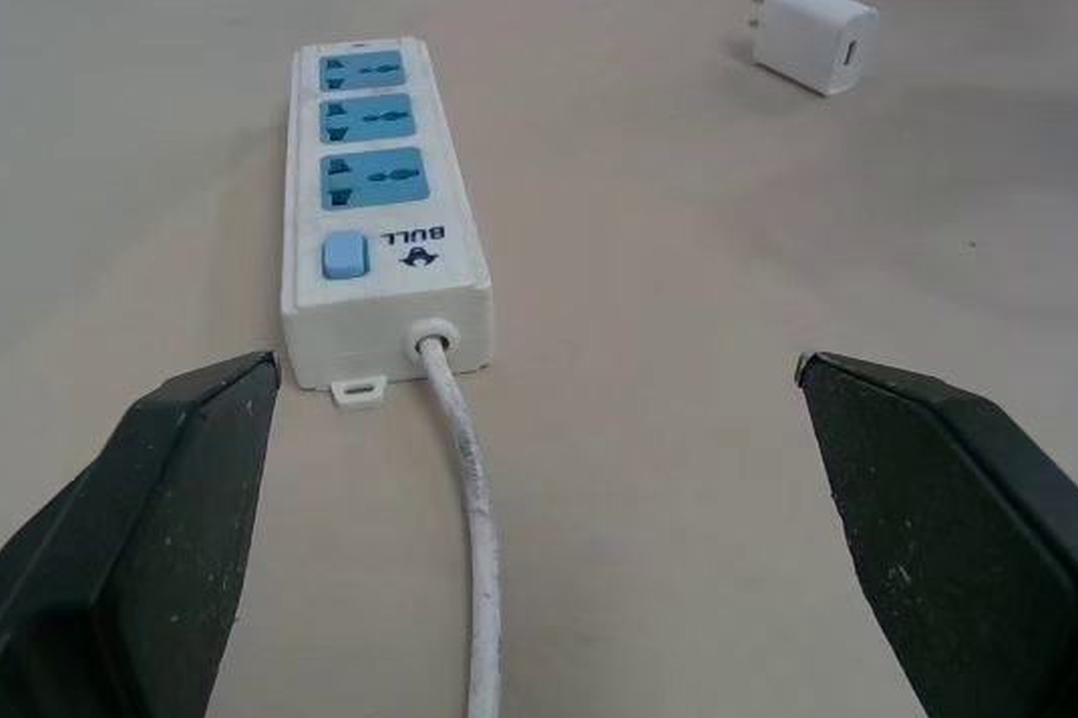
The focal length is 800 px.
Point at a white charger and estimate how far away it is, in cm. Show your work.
Position in the image: (815, 37)
Edge pixels: (759, 15), (867, 59)
Size in the image = sqrt((867 - 759)^2 + (59 - 15)^2) = 117 px
True size ≈ 4.7 cm
Distance from the camera = focal length * true size / size in the image = 800 * 4.7 / 117 = 32.1 cm
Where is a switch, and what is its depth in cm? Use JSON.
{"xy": [346, 258], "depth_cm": 19.2}
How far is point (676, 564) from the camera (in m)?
0.164
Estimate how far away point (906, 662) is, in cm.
7.9
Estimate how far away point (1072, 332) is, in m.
0.216
